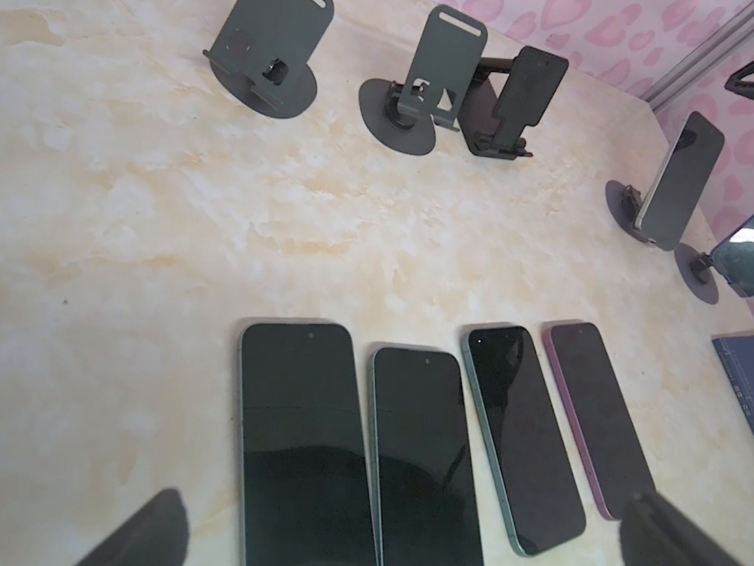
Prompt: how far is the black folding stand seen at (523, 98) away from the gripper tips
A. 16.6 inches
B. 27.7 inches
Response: A. 16.6 inches

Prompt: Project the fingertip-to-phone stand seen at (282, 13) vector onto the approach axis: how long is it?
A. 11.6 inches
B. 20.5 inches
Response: A. 11.6 inches

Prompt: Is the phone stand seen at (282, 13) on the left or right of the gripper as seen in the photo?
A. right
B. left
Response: B. left

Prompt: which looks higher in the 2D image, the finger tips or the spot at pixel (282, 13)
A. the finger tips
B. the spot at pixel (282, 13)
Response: B. the spot at pixel (282, 13)

